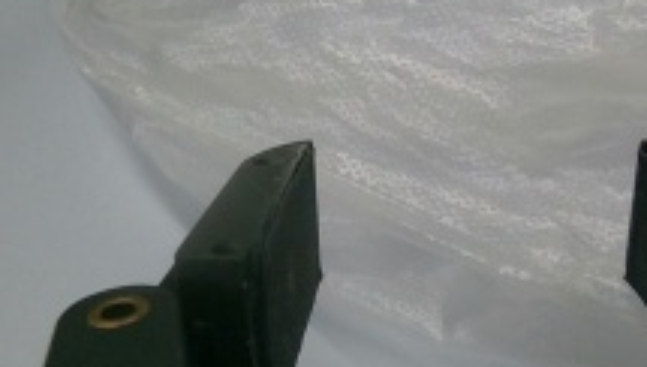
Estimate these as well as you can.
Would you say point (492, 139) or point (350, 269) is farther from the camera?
Point (350, 269)
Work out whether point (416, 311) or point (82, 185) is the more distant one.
Point (82, 185)
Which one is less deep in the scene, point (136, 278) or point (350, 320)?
Point (350, 320)
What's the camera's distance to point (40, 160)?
9.2in
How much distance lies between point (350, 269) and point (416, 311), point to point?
0.7in
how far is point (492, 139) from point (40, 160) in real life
6.4in
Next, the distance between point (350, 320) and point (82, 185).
4.2in
